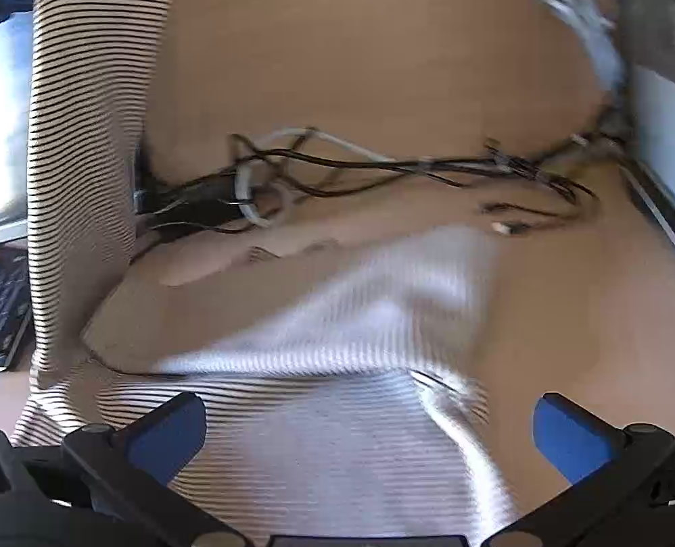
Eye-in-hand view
(1) Now find how far point 598,48 is from point 339,465. [cm]
Solution: 39.4 cm
(2) Now find how far point 344,458 is from point 188,56. [cm]
Solution: 42.3 cm
(3) Now find how far point 511,198 is from point 559,239. [cm]
Solution: 7.4 cm
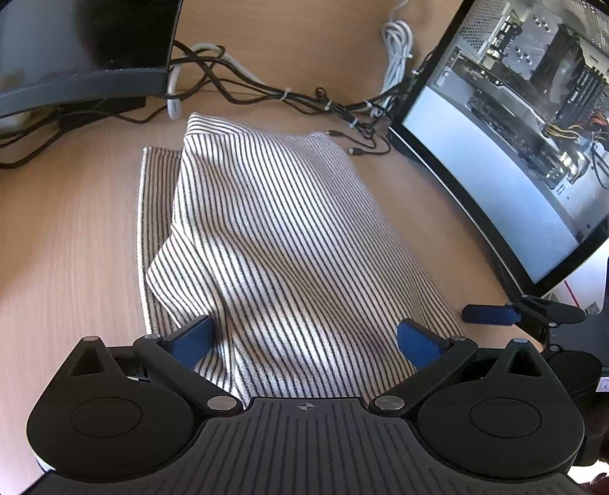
(4) Now find how far point 155,184 is from point 157,360. [cm]
Solution: 14.5 cm
(5) Now find how far point 170,208 is from point 311,407. [cm]
Solution: 15.9 cm
(6) Now find how far point 125,229 is from point 120,207. [cm]
Solution: 2.3 cm
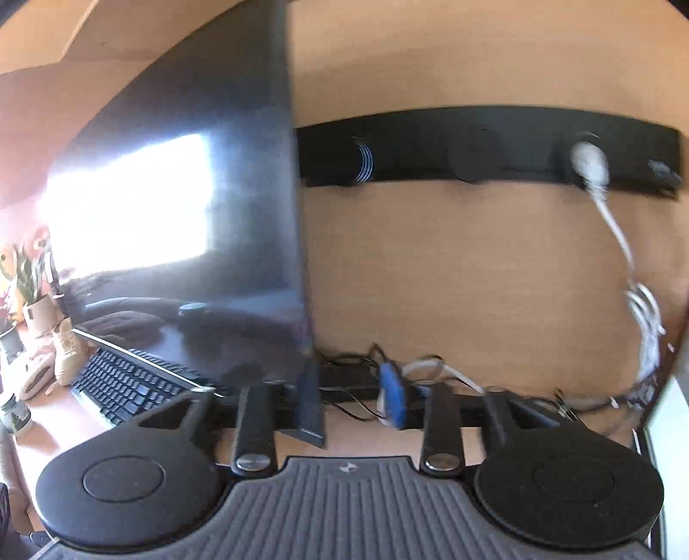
(7) Now find how far point 560,325 is from point 473,331. [cm]
Solution: 11.0 cm
(8) Now find how far point 521,48 is from point 262,71. [cm]
Solution: 25.8 cm
(9) Now find how far point 600,440 is from point 429,265. [cm]
Solution: 31.8 cm
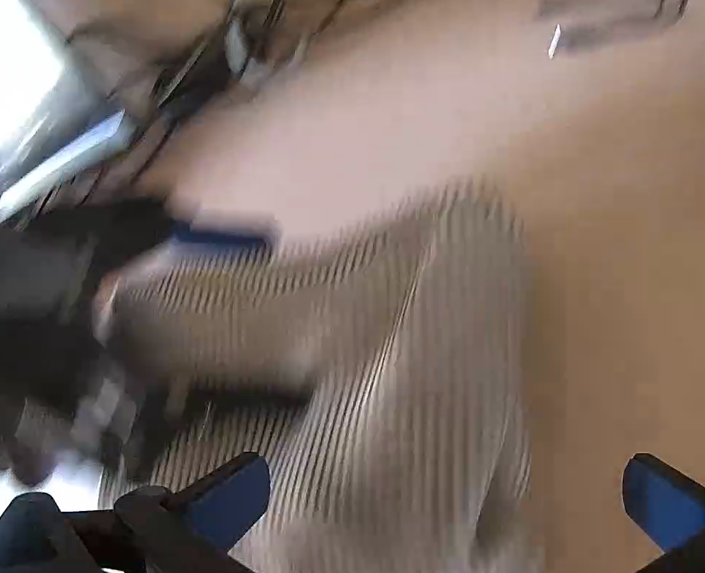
(10) Now find how far point 32,378 is from point 593,440. [cm]
Solution: 19.1 cm
(11) Now find how far point 564,328 is from point 239,90. [cm]
Solution: 33.4 cm
(12) Now find how far point 615,475 is from point 565,244. [cm]
Solution: 10.0 cm
